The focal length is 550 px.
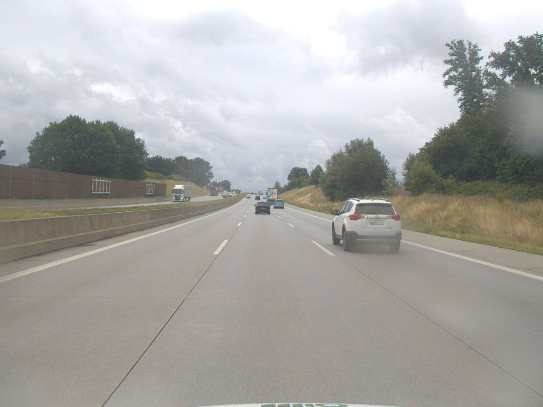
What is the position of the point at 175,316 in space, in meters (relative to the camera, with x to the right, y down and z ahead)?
(-1.28, 1.44, 7.37)

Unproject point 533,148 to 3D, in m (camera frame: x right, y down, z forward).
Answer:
(30.22, -6.06, 62.98)

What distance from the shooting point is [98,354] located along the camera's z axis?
5.50 metres

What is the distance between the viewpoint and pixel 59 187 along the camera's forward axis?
7184cm

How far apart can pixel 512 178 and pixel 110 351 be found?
65.7m

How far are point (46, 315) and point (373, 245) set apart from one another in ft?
33.8

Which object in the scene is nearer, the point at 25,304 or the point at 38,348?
the point at 38,348

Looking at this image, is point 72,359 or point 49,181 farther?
point 49,181

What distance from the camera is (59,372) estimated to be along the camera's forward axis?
487cm

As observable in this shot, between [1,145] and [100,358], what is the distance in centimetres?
6076

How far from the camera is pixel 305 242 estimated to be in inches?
833

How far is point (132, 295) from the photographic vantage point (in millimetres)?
8958

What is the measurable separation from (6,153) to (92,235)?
46317 millimetres

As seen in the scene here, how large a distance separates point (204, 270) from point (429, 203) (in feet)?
146

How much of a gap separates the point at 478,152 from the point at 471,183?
564cm

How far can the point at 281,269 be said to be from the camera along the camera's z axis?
1260cm

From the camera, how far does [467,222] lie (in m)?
34.0

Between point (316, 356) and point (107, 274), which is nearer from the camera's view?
point (316, 356)

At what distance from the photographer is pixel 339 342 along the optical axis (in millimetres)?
6086

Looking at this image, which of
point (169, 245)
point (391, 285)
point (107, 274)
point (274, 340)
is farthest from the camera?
point (169, 245)

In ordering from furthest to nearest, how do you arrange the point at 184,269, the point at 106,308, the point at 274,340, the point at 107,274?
the point at 184,269 > the point at 107,274 > the point at 106,308 > the point at 274,340

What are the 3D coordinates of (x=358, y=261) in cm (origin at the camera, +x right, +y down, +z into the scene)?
(230, 147, 1449)

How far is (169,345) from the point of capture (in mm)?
5794
